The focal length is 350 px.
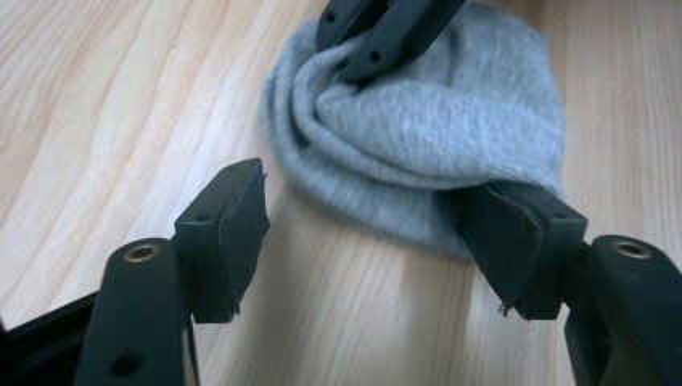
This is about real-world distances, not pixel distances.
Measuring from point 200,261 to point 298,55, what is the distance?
0.205 feet

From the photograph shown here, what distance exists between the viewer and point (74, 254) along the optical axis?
100mm

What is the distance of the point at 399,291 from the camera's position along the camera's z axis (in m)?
0.101

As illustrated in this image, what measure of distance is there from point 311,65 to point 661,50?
0.160 meters

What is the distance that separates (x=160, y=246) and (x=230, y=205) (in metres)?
0.015

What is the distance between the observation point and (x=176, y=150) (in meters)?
0.116

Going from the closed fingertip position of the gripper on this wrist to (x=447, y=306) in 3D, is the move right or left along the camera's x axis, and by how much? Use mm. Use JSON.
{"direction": "right", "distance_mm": 21}

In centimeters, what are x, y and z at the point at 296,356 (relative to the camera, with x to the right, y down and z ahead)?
(-1.2, 4.3, 9.2)

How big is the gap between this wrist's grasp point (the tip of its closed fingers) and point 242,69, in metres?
0.072

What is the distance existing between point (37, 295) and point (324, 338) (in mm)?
79

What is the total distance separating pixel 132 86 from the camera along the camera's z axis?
127 mm

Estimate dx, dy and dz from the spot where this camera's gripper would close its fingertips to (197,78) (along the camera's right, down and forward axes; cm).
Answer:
(-6.4, -4.5, 1.8)

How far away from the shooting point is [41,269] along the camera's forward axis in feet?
0.321

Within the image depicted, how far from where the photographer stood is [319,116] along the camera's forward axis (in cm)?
9.2

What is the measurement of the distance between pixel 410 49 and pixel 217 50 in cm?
8.3

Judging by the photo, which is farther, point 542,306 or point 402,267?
point 402,267

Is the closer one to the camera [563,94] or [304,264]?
[304,264]

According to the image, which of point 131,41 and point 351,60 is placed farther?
point 131,41

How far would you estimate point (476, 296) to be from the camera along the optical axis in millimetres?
101

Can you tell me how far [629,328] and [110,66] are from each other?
0.538 feet

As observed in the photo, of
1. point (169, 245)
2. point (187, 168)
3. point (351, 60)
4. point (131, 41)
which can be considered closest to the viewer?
point (169, 245)

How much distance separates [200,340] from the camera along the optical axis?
0.302 ft

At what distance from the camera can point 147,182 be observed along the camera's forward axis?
11.1 centimetres

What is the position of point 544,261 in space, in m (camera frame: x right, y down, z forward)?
(0.038, 0.013, 0.064)

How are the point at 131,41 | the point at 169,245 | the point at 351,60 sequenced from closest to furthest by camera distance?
the point at 169,245 < the point at 351,60 < the point at 131,41

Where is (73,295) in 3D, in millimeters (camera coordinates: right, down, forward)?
(-74, 28, 95)

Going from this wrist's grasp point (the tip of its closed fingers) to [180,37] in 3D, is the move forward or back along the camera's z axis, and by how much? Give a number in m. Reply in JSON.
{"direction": "forward", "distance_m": 0.027}
